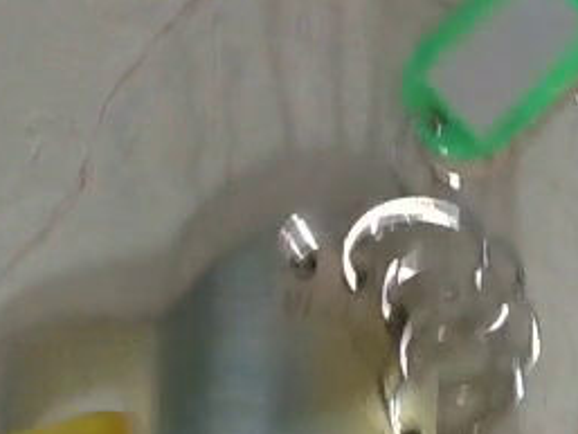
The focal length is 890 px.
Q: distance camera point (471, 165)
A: 14.7 centimetres.
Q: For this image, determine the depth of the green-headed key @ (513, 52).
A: 14.7 centimetres.
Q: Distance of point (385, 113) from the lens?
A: 14.5 centimetres.
